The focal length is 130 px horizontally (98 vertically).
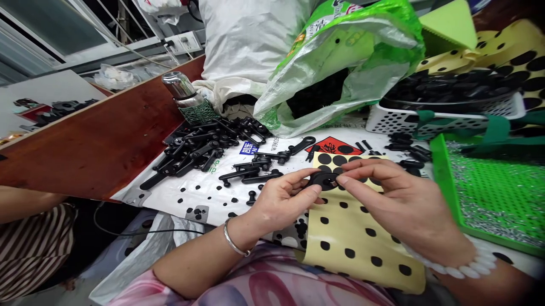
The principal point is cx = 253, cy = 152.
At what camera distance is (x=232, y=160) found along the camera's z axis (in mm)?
375

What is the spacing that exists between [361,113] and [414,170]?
0.259m

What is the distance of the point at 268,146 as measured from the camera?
0.388m

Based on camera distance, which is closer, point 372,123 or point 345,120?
point 372,123

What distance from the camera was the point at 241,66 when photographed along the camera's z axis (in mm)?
423

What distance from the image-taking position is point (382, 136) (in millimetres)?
335

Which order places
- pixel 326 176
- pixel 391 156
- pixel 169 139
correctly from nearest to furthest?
pixel 326 176 < pixel 391 156 < pixel 169 139

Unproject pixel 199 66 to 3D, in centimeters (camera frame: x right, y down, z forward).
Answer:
(-21.6, -45.6, 53.1)

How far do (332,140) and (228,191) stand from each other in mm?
321

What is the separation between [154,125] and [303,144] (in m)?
0.440

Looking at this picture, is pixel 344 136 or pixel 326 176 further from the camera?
pixel 344 136

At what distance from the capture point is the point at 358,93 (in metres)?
0.308

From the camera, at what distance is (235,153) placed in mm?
394

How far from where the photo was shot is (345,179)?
0.165 metres

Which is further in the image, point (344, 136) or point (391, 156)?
point (344, 136)

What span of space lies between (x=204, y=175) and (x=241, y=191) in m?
0.120

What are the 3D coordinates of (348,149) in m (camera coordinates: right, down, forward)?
(0.238, -0.010, 0.330)

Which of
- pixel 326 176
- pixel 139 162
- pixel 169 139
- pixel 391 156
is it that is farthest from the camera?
pixel 169 139

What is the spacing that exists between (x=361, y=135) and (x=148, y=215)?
3.142ft

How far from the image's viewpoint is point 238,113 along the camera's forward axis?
1.876 feet

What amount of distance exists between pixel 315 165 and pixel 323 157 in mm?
36

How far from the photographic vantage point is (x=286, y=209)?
0.153 metres

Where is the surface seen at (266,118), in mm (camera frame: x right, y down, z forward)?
(36, -118, 353)
